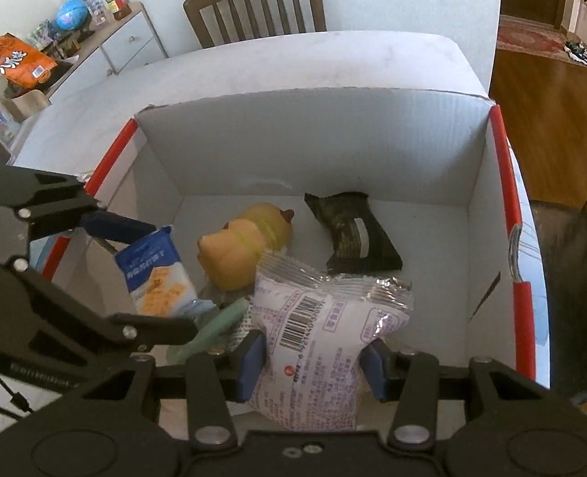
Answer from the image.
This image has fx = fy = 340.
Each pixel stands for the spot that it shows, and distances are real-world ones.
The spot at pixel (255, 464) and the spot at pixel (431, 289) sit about 21.0 centimeters from each other.
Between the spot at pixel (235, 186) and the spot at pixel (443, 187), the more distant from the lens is the spot at pixel (235, 186).
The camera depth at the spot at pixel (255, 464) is 4.7 centimeters.
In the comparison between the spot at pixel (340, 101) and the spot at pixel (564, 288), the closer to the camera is the spot at pixel (340, 101).
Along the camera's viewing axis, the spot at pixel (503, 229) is 14.2 centimeters out.
